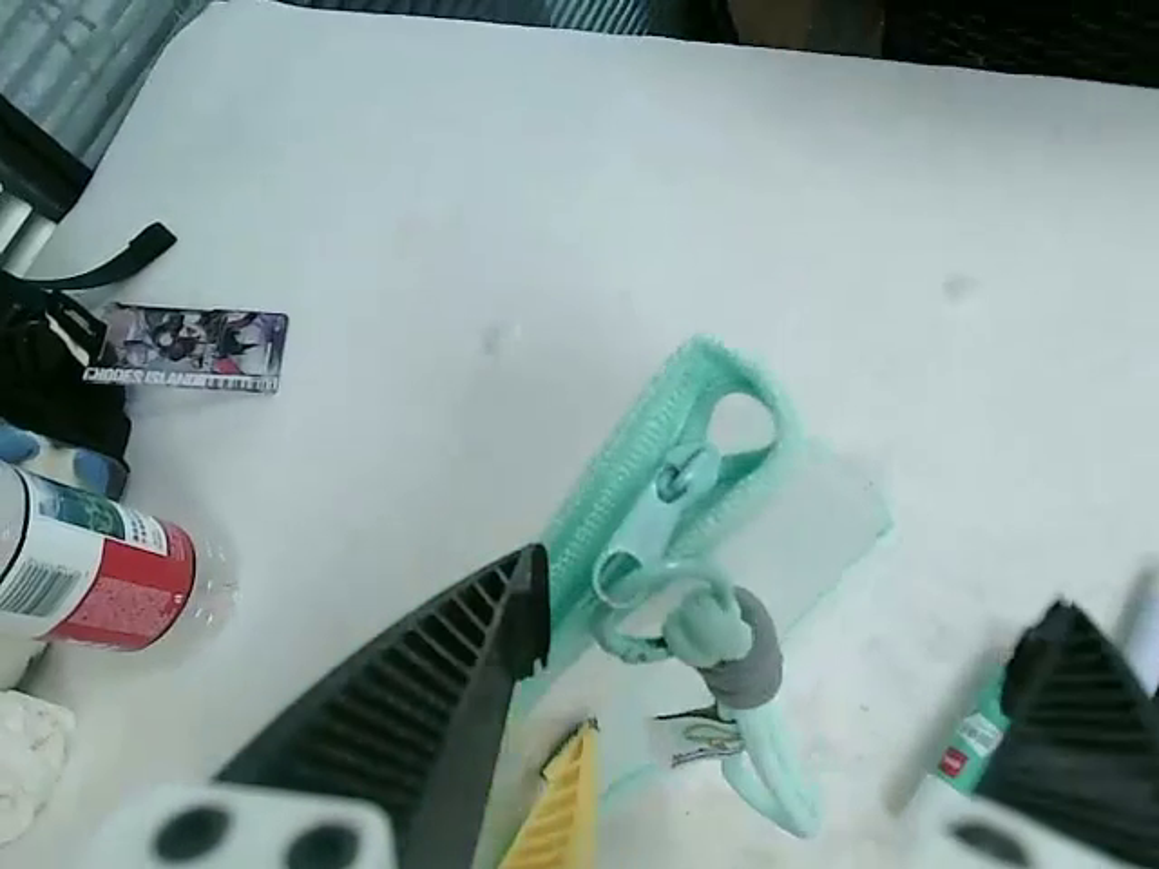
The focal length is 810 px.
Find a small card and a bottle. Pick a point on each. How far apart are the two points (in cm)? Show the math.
Small card: at (191, 346), depth ≈ 45.1 cm
Bottle: at (91, 563), depth ≈ 33.0 cm
Offset in the image plane ≈ 10.3 cm
Depth offset = 45.1 - 33.0 = 12.1 cm
Distance = sqrt(offset in the image plane^2 + depth offset^2) = sqrt(10.3^2 + 12.1^2) = 15.9 cm
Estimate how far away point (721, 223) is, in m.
0.411
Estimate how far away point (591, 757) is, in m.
0.315
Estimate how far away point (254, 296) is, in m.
0.485
